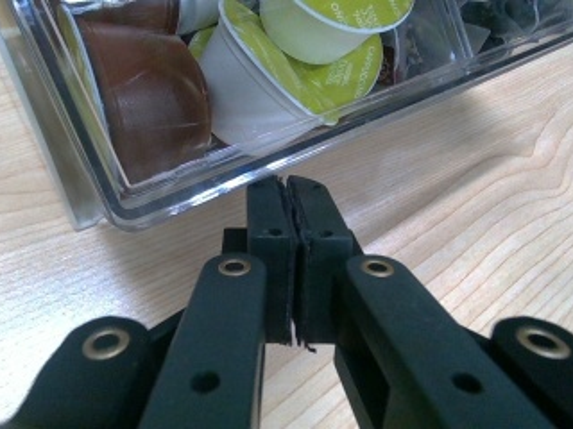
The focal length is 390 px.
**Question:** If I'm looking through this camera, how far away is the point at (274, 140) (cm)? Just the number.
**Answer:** 10.3

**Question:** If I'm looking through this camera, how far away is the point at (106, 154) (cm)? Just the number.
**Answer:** 7.9

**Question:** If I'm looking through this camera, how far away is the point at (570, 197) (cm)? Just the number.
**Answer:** 25.0

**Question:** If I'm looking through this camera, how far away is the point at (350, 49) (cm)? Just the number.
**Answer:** 13.3

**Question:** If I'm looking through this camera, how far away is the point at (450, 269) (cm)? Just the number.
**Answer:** 19.7

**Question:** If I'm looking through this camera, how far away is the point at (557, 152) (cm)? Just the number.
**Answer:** 27.0

